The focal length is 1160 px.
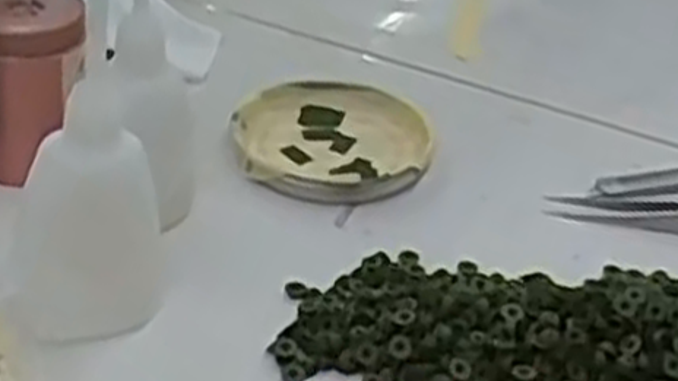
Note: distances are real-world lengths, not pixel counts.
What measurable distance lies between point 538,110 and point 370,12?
16.3cm

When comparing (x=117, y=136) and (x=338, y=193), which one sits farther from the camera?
(x=338, y=193)

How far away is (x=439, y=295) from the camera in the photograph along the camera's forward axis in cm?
37.5

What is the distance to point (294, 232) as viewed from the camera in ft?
1.40

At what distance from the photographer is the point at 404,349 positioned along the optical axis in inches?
14.27

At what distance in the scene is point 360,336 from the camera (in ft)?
1.21

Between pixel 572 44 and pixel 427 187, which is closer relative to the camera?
pixel 427 187

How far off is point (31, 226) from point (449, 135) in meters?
0.20

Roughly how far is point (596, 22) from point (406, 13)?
12.7cm

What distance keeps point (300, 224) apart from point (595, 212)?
114 millimetres

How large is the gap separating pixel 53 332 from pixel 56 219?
0.04m

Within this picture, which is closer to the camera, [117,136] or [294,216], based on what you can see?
[117,136]

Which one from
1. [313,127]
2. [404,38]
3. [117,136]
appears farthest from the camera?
[404,38]

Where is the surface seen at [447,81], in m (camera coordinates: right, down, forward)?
(0.050, -0.051, 0.536)

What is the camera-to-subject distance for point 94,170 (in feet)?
1.13

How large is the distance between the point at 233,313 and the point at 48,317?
0.200ft

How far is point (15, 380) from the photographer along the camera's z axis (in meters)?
0.34

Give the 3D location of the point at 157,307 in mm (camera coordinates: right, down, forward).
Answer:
(-60, 38, 383)

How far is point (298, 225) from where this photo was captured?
0.43 metres

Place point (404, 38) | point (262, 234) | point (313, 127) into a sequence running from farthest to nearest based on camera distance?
point (404, 38) → point (313, 127) → point (262, 234)

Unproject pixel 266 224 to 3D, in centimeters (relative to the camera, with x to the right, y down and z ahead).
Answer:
(-2.7, 1.2, 43.1)

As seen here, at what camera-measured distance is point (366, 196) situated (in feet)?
1.45

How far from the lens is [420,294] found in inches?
15.06
